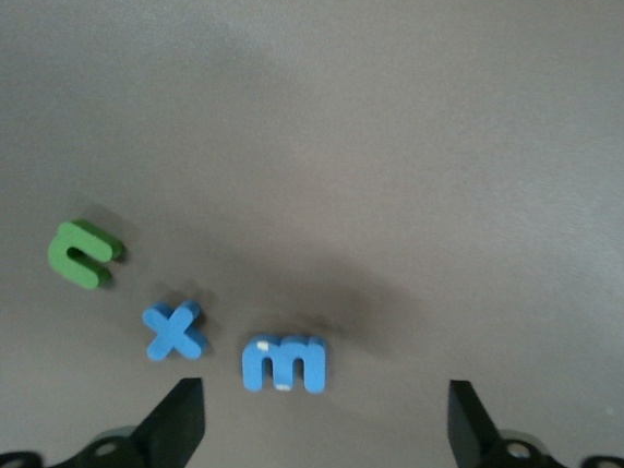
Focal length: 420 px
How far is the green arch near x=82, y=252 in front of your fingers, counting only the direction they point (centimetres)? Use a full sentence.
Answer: The gripper's remaining advance to be level with the green arch near x=82, y=252 is 2.3 centimetres.
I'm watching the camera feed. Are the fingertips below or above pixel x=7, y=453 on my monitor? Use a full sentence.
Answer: In the image, the fingertips are above pixel x=7, y=453.
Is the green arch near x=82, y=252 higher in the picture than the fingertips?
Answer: Yes.
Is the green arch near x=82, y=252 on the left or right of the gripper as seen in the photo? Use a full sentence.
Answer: The green arch near x=82, y=252 is positioned to the gripper's left.
